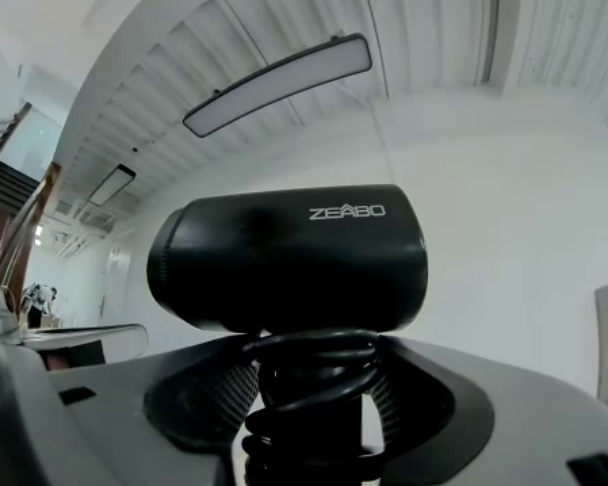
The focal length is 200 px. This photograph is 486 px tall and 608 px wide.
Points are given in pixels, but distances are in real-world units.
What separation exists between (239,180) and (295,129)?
25.81 inches

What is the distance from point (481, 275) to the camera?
76.5 centimetres

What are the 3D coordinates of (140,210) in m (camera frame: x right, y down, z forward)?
(-2.434, -0.463, 2.586)

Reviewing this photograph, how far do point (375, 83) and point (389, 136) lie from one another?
17.28 inches

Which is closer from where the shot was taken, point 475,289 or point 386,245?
point 386,245

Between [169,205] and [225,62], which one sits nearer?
[225,62]

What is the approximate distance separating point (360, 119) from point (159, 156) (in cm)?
206.1

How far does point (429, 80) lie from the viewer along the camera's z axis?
108.2 centimetres

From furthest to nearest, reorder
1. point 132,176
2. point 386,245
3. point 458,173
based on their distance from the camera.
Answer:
point 132,176
point 458,173
point 386,245

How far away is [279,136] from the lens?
165.3 centimetres

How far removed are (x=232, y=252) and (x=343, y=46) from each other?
1134 millimetres

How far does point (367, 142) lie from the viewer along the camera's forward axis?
4.084 ft

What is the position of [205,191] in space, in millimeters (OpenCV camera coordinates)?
(-972, -498, 1876)

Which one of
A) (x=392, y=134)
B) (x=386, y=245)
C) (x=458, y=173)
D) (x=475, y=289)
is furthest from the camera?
(x=392, y=134)

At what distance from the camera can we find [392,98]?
4.185 ft

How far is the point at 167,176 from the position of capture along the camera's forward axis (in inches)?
87.63

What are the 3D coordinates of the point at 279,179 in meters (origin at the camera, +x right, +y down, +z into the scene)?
(-0.184, -0.473, 1.479)

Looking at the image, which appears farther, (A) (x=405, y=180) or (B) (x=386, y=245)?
(A) (x=405, y=180)

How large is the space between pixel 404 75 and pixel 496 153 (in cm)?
82.0

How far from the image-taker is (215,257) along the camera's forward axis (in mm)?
88

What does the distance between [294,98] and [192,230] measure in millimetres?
1654

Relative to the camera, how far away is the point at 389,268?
8.0cm

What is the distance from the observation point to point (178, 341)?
1.465 meters
